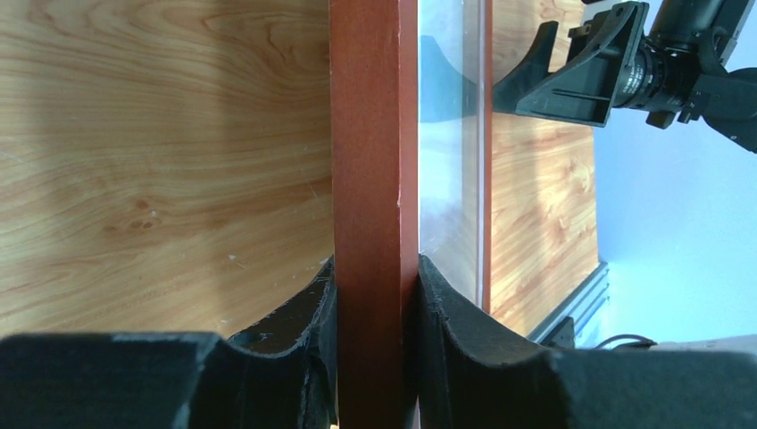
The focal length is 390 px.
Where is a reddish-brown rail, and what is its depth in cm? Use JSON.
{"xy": [375, 134], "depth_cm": 10.3}
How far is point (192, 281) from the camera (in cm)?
22.4
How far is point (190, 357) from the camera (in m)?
0.033
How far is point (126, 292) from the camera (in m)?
0.201
